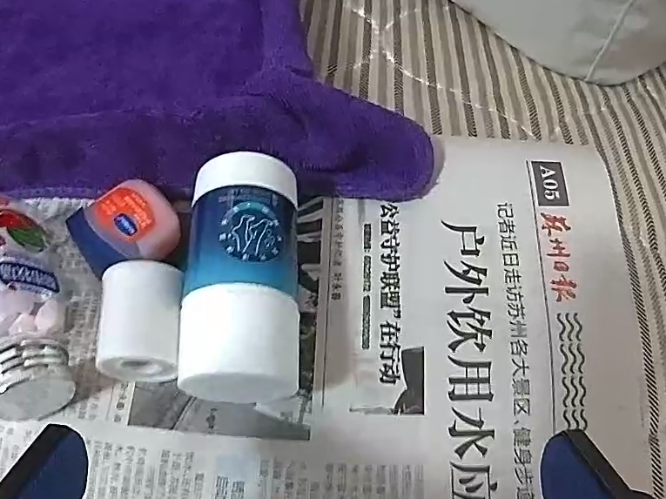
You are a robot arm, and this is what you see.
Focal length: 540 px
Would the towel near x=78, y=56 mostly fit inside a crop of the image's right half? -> No.
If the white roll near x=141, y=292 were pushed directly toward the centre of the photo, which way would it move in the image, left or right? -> Right.
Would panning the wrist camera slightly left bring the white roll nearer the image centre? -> Yes.
